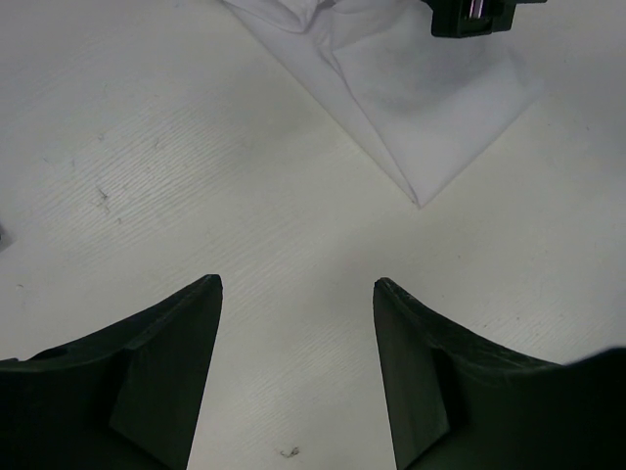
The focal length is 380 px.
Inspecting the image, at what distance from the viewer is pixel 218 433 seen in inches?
13.10

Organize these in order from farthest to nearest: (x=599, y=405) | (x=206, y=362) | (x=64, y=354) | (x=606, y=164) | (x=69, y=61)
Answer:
(x=606, y=164), (x=69, y=61), (x=206, y=362), (x=64, y=354), (x=599, y=405)

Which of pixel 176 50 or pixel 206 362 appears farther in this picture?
pixel 176 50

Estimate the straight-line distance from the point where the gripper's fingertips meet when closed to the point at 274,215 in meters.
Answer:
0.186

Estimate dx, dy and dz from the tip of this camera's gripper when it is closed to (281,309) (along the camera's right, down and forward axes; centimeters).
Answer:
(-1.9, 4.3, 18.6)

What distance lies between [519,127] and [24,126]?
1.405 feet

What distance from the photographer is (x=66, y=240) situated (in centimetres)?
30.5

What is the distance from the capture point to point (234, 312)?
1.080ft

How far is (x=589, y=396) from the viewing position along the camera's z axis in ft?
0.126

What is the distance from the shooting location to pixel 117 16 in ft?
0.988

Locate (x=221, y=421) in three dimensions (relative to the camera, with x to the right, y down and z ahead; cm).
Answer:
(-7.7, 15.8, 33.3)

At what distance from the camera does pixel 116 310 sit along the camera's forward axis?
314 mm

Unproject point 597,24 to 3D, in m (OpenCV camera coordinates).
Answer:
(0.279, -0.209, 0.367)

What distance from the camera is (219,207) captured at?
0.322 meters

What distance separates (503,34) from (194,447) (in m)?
0.467

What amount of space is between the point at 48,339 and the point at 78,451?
0.301 meters

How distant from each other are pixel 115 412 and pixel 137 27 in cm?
32.6

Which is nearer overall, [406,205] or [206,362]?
[206,362]

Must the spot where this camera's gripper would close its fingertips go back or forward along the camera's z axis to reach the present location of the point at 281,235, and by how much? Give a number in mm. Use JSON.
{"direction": "forward", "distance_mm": 182}

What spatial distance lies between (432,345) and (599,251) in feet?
1.319

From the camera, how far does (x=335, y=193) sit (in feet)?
1.106

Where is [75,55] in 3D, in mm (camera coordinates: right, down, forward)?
(-184, -147, 298)

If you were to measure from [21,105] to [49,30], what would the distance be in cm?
6.2

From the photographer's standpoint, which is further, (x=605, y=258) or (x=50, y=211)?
(x=605, y=258)

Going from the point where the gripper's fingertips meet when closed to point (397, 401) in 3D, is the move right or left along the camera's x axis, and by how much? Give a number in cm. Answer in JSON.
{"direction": "right", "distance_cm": 3.1}

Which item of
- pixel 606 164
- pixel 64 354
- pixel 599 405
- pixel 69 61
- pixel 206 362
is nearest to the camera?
pixel 599 405

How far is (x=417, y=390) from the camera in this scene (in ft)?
0.289
